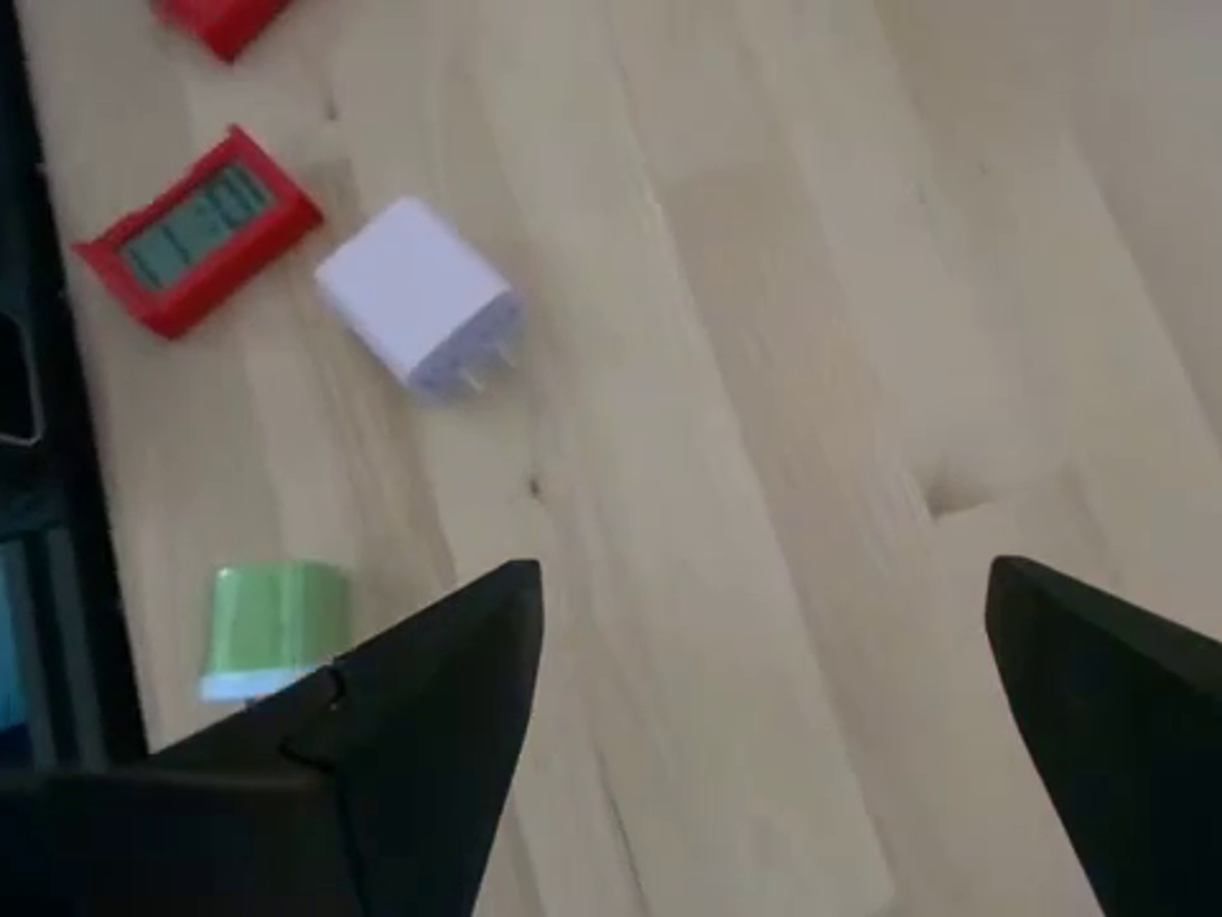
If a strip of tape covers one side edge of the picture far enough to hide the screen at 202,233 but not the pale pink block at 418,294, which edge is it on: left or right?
Left.
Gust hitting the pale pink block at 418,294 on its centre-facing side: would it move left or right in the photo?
Left.
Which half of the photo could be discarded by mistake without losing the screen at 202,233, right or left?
Right.
